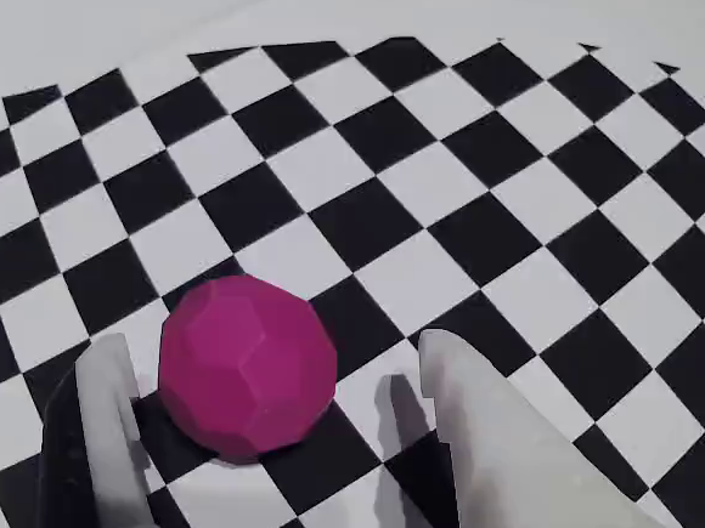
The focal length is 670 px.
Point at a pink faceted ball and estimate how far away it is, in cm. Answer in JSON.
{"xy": [247, 353], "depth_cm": 10.5}
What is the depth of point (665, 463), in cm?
12.1
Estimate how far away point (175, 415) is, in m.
0.112
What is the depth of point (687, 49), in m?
0.193
